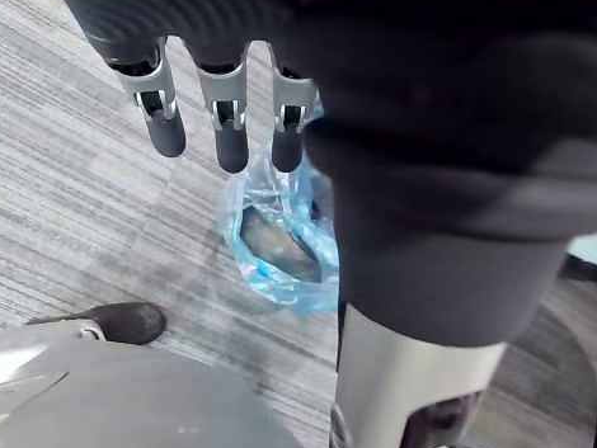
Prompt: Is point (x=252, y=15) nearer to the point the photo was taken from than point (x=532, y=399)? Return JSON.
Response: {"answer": true}

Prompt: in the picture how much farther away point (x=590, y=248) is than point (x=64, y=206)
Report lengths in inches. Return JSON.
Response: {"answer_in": 5.6}

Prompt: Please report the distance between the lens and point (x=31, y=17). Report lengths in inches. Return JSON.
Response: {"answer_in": 22.5}

